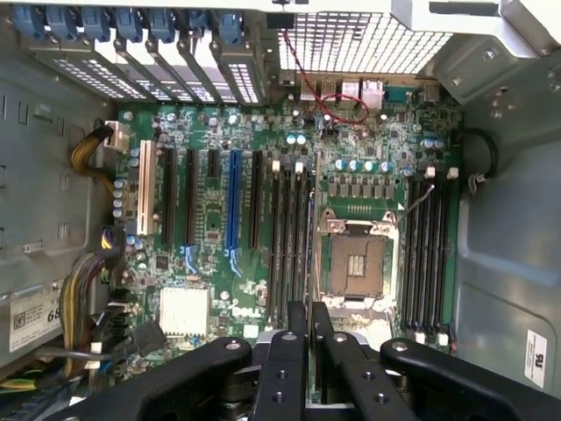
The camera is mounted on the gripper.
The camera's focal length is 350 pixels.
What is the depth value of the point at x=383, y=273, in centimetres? 31.9cm
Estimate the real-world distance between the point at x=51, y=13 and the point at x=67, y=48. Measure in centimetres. 2.2cm
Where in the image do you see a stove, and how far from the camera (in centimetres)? stove not found
